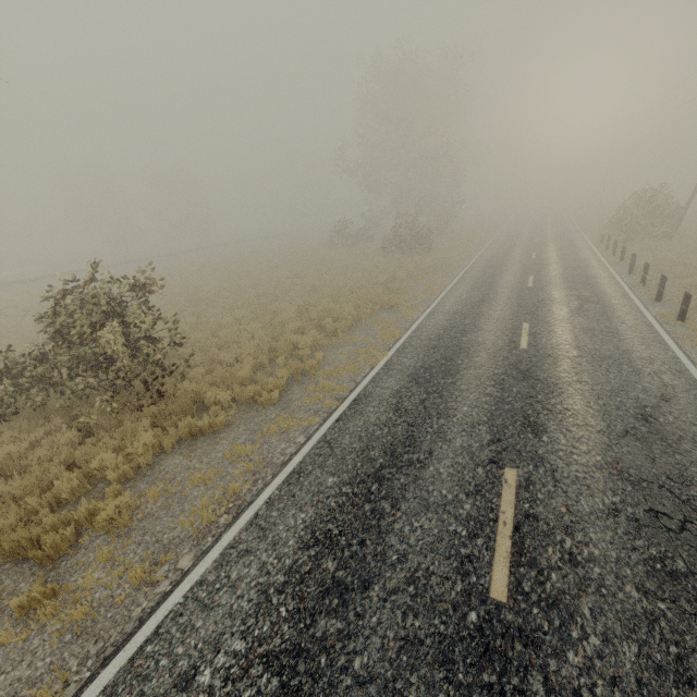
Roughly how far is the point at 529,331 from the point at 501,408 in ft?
15.8

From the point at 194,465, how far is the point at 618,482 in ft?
24.1

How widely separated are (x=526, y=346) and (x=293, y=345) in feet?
25.2

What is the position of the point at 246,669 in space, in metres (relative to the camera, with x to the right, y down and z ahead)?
(-1.04, 3.29, 3.58)

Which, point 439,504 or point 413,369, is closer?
point 439,504

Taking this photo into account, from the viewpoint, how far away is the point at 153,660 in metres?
3.77

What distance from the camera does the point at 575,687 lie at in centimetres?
319

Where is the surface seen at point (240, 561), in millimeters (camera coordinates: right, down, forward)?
(-1475, 2897, 4742)

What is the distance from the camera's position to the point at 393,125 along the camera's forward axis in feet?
112

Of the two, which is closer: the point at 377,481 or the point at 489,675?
the point at 489,675

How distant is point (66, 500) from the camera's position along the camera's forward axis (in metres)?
6.41

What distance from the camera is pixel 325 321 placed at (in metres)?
13.5

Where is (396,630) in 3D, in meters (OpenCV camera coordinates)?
(0.52, 3.02, 3.74)

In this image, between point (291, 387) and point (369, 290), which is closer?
point (291, 387)

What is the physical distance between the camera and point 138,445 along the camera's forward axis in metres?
6.97

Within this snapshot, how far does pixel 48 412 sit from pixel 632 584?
12210 mm

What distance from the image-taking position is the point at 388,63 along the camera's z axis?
3278 centimetres

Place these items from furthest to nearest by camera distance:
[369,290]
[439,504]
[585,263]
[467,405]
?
[585,263] > [369,290] > [467,405] > [439,504]

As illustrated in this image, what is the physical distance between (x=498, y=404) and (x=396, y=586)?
178 inches

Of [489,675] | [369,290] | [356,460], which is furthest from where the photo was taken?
[369,290]

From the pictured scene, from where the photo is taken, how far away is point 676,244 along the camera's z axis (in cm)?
2192

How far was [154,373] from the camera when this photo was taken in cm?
855
